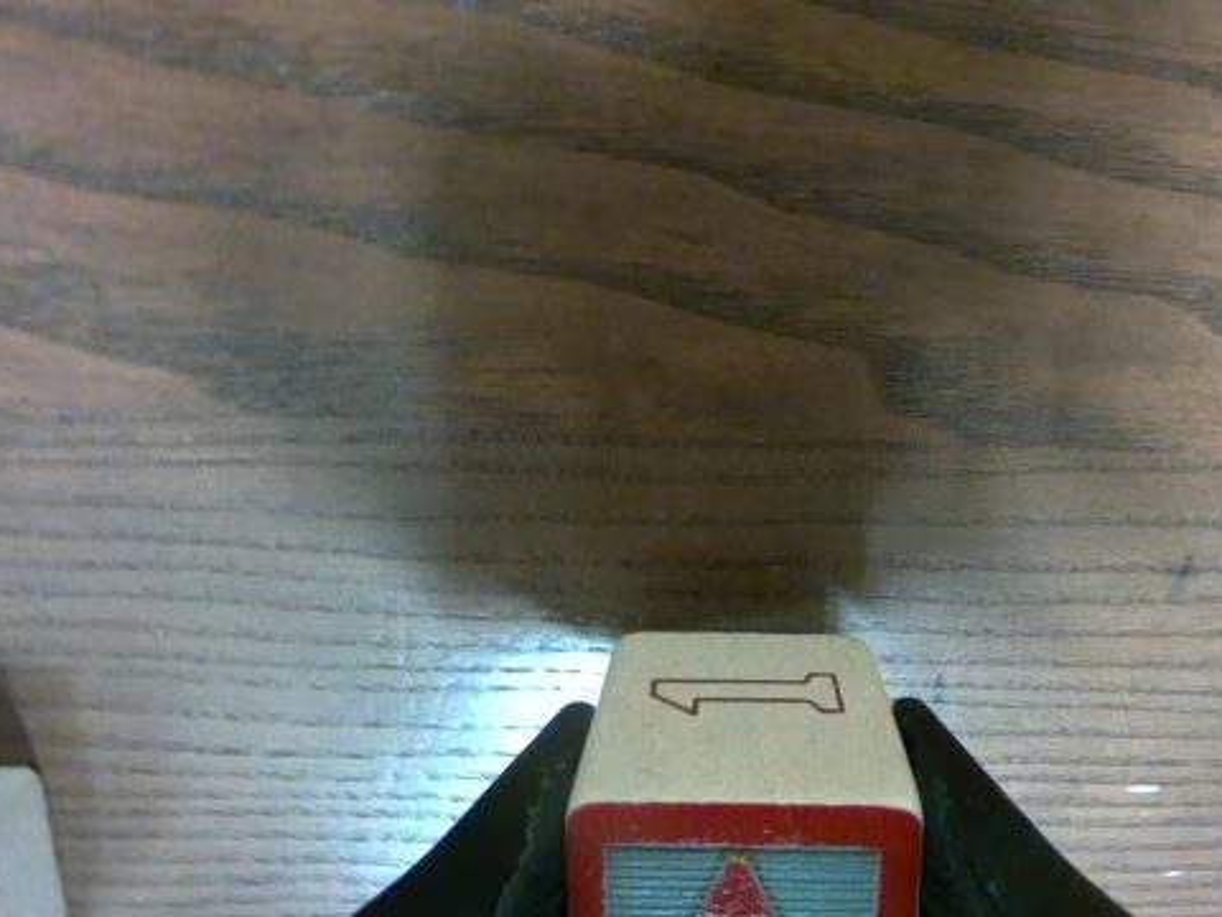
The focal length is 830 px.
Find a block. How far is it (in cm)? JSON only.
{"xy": [742, 816], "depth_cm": 6.6}
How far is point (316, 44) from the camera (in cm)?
8.7
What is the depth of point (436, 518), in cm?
10.2
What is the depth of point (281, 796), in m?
0.110
